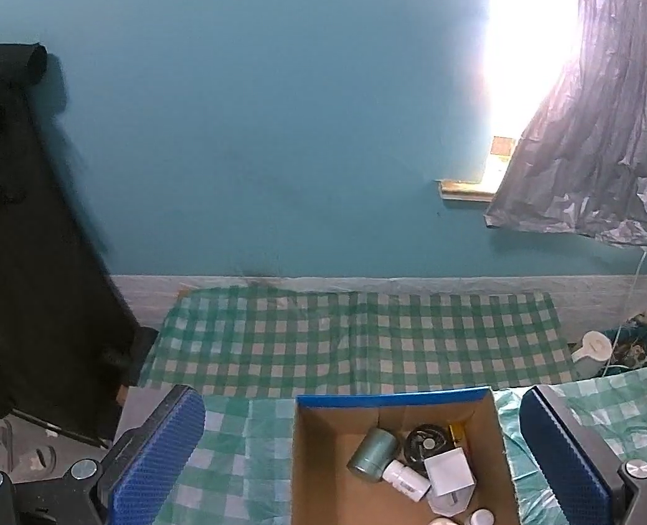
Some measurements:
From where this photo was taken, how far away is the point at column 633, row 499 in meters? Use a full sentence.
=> The distance between the lens and the point at column 633, row 499 is 0.048 metres.
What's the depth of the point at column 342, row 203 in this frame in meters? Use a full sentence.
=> Along the camera's viewing axis, the point at column 342, row 203 is 0.904 metres out.
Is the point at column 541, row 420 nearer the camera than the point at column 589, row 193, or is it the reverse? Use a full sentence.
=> The nearer to the camera, of the point at column 541, row 420 and the point at column 589, row 193, is the point at column 541, row 420.
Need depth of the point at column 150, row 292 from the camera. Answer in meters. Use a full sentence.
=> The camera sees the point at column 150, row 292 at a depth of 1.191 metres.
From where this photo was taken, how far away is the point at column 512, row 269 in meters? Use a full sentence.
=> From where the picture was taken, the point at column 512, row 269 is about 1.000 metres away.
